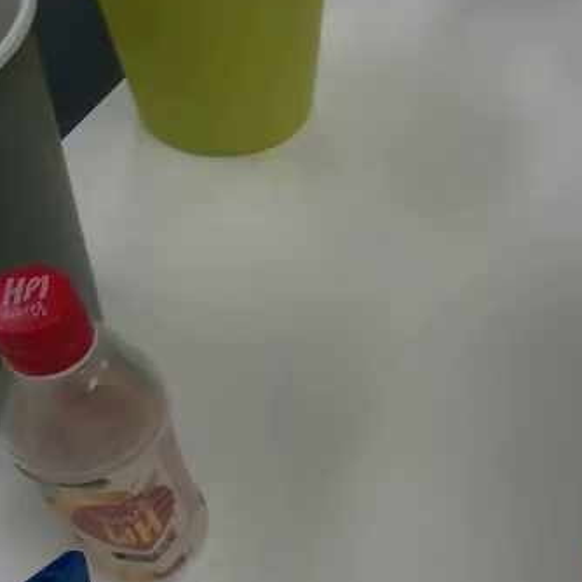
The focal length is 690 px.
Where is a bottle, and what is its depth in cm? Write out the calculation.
Location: (96, 460)
Endpoints: (26, 476), (153, 370)
Size in pixels = sqrt((153 - 26)^2 + (476 - 370)^2) = 165 px
True size: about 6.2 cm
Distance from the camera = focal length * true size / size in pixels = 690 * 6.2 / 165 = 25.9 cm
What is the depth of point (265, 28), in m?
0.493
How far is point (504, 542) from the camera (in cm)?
39.9
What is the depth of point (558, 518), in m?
0.409
